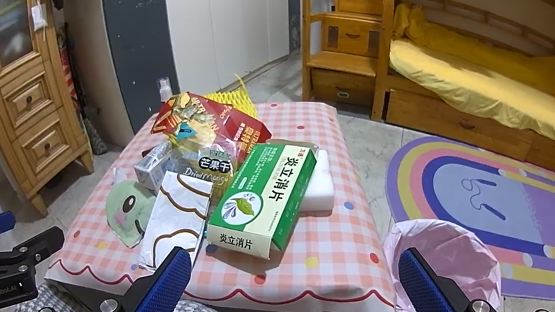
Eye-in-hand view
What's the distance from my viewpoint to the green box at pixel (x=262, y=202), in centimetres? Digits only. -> 28.2
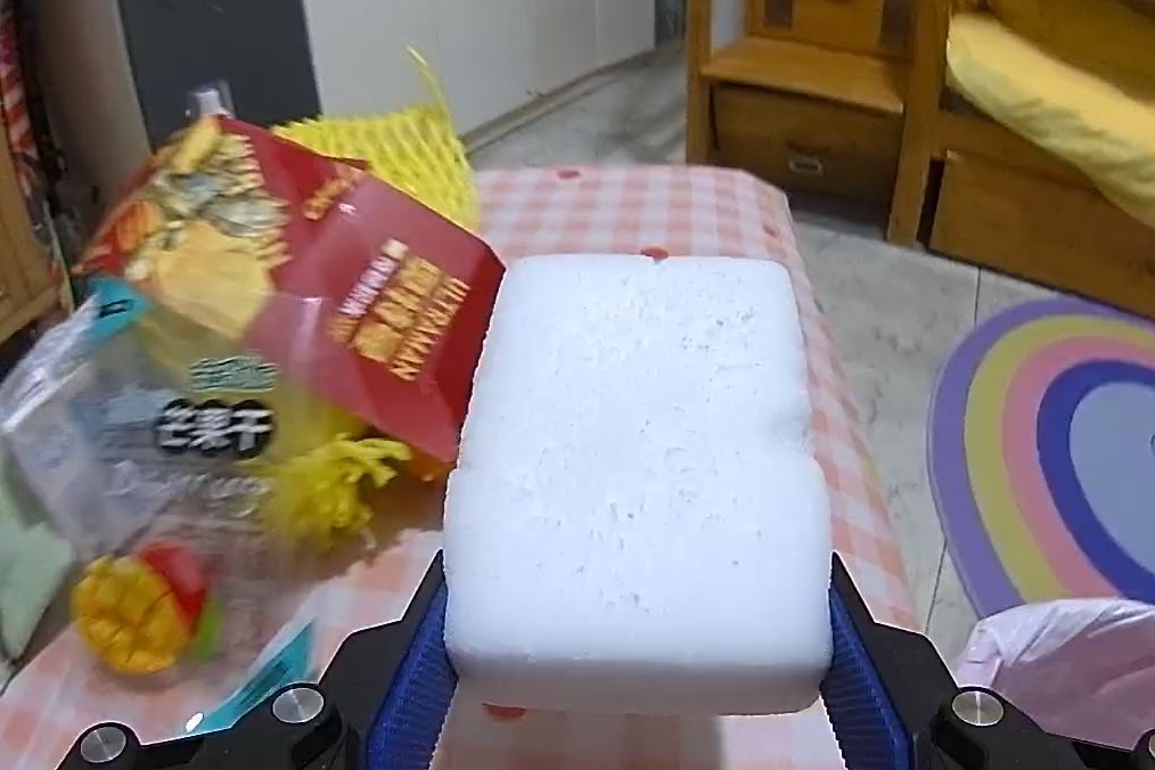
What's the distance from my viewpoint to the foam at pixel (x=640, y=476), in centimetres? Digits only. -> 11.4
